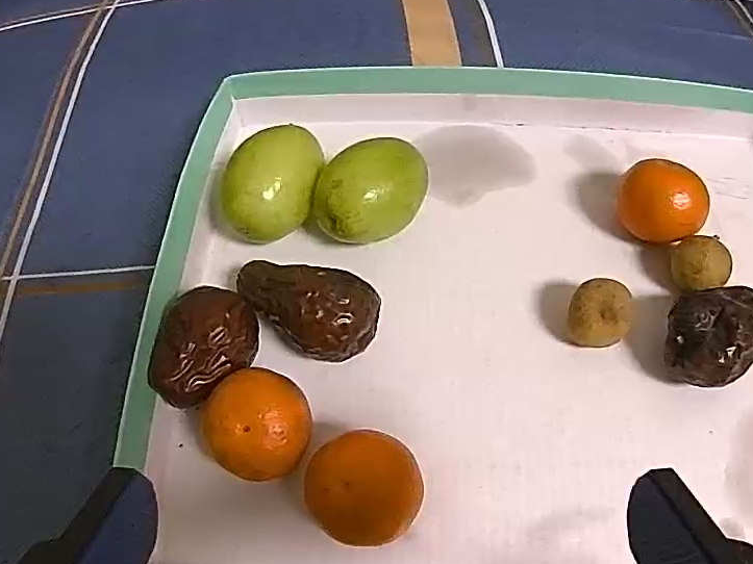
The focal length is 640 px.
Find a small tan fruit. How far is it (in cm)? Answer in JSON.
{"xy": [601, 306], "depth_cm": 21.5}
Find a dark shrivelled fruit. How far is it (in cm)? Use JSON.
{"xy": [324, 311], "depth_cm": 21.0}
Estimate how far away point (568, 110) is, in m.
0.288
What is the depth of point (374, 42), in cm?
32.6
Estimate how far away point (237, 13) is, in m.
0.355
